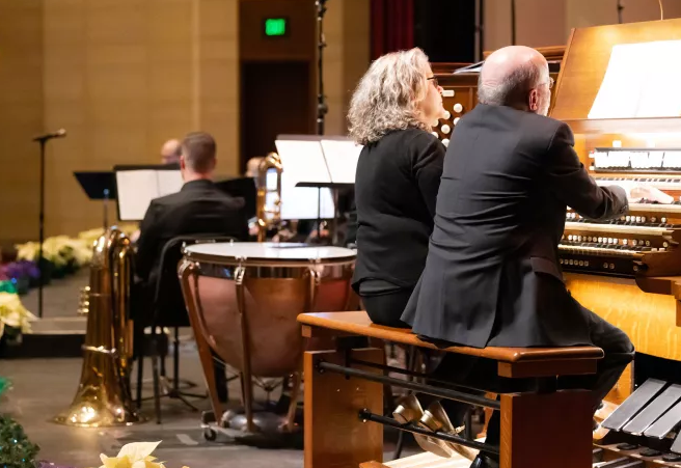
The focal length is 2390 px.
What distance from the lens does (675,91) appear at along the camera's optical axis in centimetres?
869

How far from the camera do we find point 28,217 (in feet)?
90.6

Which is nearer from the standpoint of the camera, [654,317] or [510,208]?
[510,208]

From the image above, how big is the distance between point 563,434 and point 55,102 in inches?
834

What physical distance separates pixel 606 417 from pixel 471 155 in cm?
231

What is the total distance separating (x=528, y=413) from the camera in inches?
260

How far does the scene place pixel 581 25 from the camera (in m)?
15.6

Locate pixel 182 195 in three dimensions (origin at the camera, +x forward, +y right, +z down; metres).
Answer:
(12.56, -0.83, -0.20)

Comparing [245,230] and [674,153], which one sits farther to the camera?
[245,230]

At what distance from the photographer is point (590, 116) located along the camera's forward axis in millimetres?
9176

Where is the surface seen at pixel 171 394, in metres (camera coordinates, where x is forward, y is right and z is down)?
(13.25, -0.93, 0.89)

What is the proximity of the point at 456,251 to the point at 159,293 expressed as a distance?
5.56m

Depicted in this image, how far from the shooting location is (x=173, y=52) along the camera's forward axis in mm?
26976

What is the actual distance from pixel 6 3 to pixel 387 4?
627 cm

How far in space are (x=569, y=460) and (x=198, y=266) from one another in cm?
468

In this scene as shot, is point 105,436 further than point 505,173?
Yes

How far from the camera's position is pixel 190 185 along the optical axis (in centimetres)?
1266

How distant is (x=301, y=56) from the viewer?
26.6 meters

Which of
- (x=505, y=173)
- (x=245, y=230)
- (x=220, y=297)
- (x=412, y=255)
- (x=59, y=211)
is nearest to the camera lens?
(x=505, y=173)

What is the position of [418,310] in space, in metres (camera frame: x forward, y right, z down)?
(7.09, 0.23, 0.23)

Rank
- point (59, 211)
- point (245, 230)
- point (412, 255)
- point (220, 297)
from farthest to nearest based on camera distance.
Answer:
point (59, 211), point (245, 230), point (220, 297), point (412, 255)

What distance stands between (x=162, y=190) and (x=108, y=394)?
2.33 metres

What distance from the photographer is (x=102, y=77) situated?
2730cm
